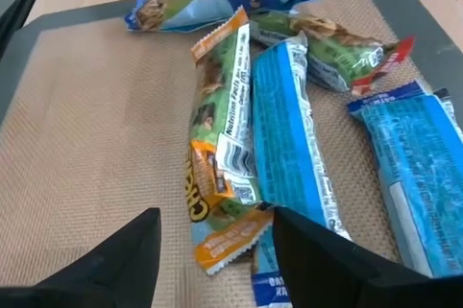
<question>Figure out whether the blue Chewy bar at column 435, row 188 lies left or right of the hand. Use a full sentence.</question>
<answer>From the hand's current position, the blue Chewy bar at column 435, row 188 is to the right.</answer>
<question>In the camera's picture, would you move the gripper up or down to point at the blue Chewy bar at column 435, row 188? Use a full sentence.</question>
<answer>Seen from the hand camera, aiming at the blue Chewy bar at column 435, row 188 calls for a shift up.</answer>
